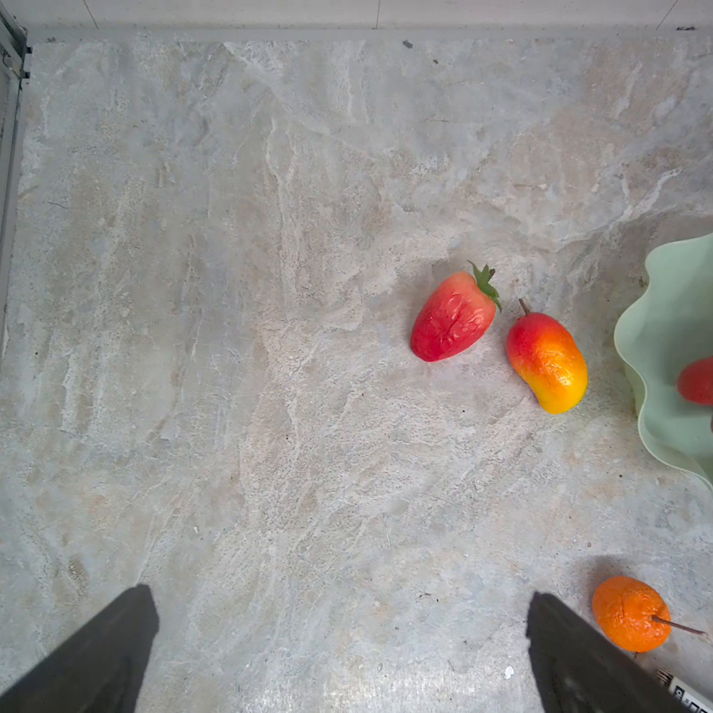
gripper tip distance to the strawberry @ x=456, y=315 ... 263 millimetres.
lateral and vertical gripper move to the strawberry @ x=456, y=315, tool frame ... 88 millimetres to the right and 28 millimetres down.
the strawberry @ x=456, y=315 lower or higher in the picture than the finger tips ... Higher.
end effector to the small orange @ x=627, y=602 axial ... 132 millimetres.
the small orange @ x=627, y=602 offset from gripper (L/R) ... 212 millimetres to the right.
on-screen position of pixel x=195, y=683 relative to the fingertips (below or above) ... Below.
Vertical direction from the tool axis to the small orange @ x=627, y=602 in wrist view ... Down.
